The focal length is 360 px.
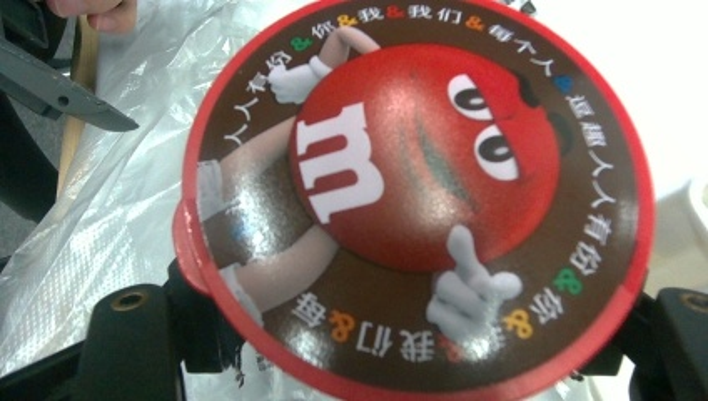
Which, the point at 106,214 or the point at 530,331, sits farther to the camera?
the point at 106,214

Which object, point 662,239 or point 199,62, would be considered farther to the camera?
point 199,62

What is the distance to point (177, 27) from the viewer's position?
0.737 ft

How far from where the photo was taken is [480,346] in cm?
6.1

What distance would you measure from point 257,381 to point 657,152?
0.236 meters

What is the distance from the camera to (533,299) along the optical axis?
62 mm

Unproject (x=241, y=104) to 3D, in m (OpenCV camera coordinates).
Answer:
(-0.024, -0.021, 0.079)

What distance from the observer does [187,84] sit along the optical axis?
6.63 inches

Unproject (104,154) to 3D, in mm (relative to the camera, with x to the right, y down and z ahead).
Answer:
(-111, -20, 160)

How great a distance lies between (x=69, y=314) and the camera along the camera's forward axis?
0.117 meters

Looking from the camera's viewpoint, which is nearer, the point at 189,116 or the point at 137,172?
the point at 137,172

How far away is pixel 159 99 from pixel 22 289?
0.298 feet

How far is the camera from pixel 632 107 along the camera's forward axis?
21.4cm

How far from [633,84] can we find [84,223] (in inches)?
11.52

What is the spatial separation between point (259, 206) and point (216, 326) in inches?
0.97

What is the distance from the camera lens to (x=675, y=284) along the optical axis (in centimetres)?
11.0

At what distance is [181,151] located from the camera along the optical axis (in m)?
0.162
